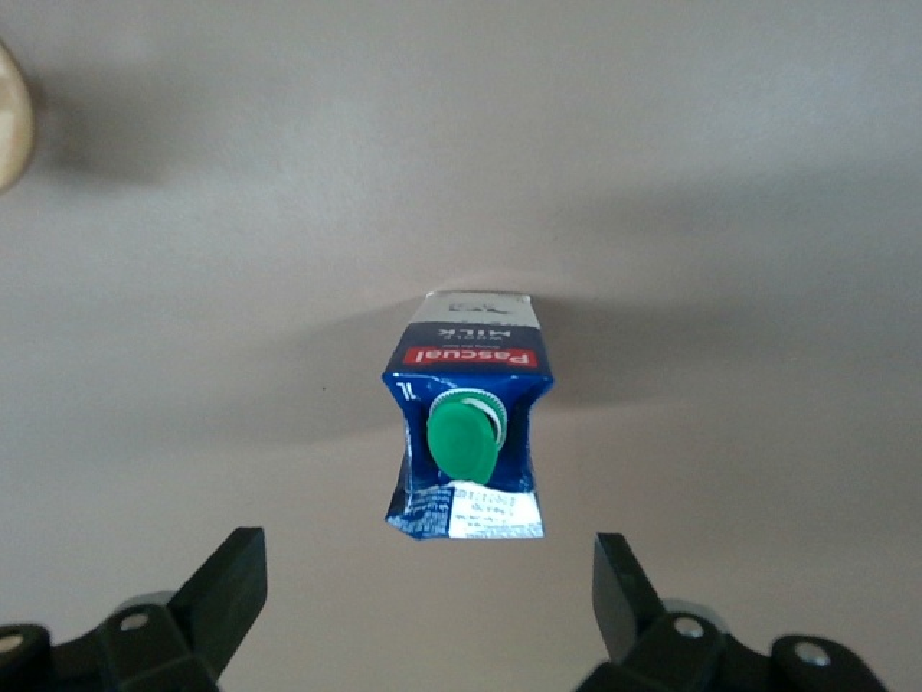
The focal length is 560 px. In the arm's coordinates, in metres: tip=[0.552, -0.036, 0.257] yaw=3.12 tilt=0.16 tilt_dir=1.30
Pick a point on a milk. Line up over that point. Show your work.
Milk: at (467, 440)
Where the gripper would land: (445, 473)
Error right in the picture ~ 0.010 m
Error up in the picture ~ 0.018 m
Picture right, in the arm's axes = (cos(yaw), sin(yaw)) = (cos(3.12), sin(3.12)) = (-1.000, 0.022)
Picture up, in the arm's axes = (-sin(yaw), cos(yaw)) = (-0.022, -1.000)
Move = error right * picture right + error up * picture up = 0.010 * (-1.000, 0.022) + 0.018 * (-0.022, -1.000) = (-0.010, -0.018) m
Goal = tip + move = (0.552, -0.036) + (-0.010, -0.018) = (0.542, -0.054) m
Length of the move = sqrt((-0.010)**2 + (-0.018)**2) = 0.021 m
Already lined up (within 0.02 m)? 0.021 >= 0.02, so no
